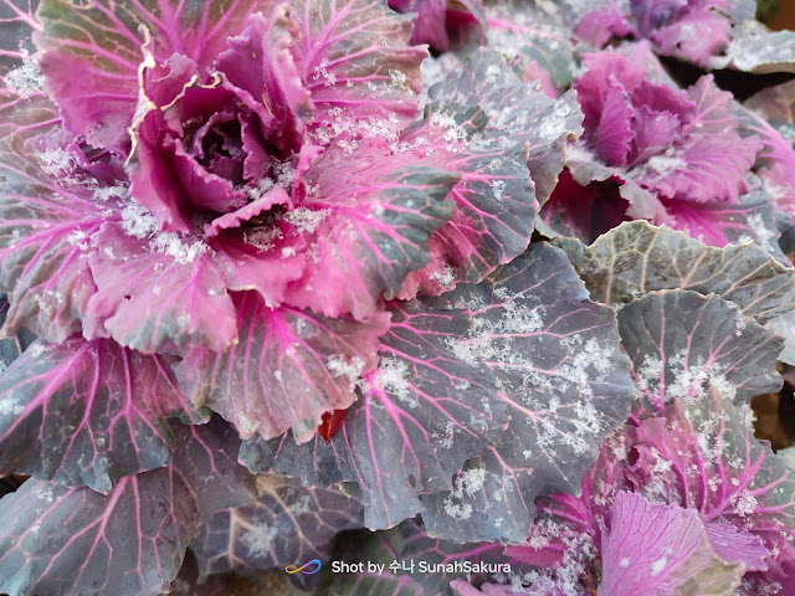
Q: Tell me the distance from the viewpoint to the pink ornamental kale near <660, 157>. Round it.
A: approx. 36 centimetres
